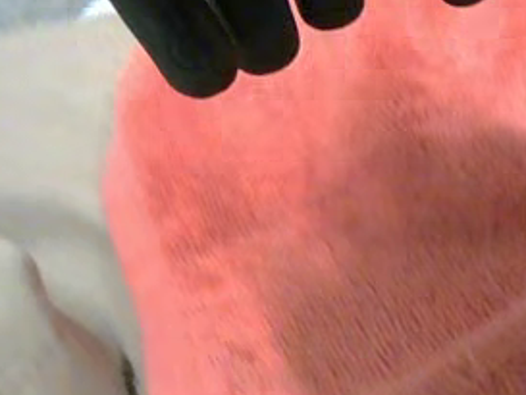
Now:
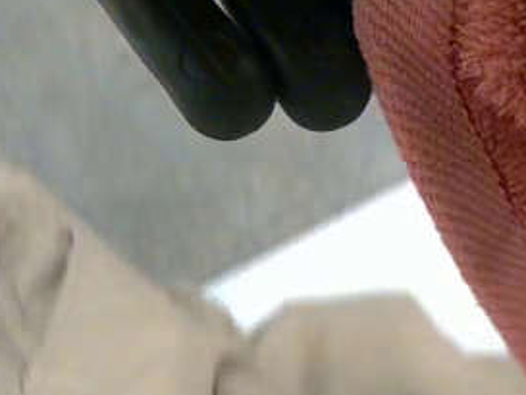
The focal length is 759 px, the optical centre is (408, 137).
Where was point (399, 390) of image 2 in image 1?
[50, 89]
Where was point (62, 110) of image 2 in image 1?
out of view
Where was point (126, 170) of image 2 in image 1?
out of view
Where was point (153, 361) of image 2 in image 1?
out of view
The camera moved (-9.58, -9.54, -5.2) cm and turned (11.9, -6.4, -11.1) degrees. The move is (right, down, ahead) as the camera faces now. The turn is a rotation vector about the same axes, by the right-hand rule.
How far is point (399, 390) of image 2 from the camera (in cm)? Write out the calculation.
Same point in image 1: (50, 89)
Lens distortion: small
With the camera's turn undone = (50, 89) rotated by (-11.9, 6.4, 11.1) degrees = (149, 188)
Parallax in x = 149 − 399 = -250 px
Pixels from centre = 149 − 408 = -259 px
Depth = (focal length × move right − pixels from centre × move ahead) ÷ parallax = (759 × (-9.58) − (-259) × (-5.2)) ÷ (-250) = (-7271.22 − 1346.8) ÷ (-250) = -8618.02 ÷ (-250) = 34.5 cm
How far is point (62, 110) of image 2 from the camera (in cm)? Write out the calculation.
Same point in image 1: out of view, so can't triangulate
Depth ≈ 60.1 cm
